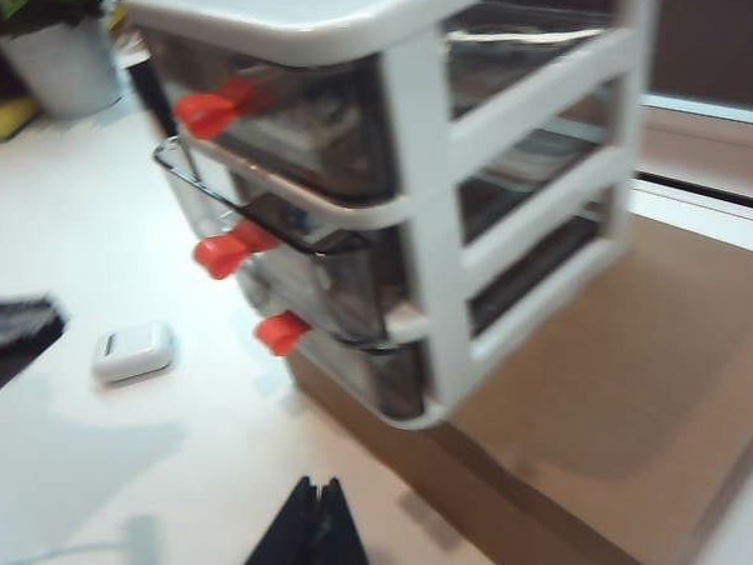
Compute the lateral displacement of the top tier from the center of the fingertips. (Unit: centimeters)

Left 1.7 cm.

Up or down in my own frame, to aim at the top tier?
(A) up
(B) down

A

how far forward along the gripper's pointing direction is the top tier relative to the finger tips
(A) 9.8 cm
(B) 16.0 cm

A

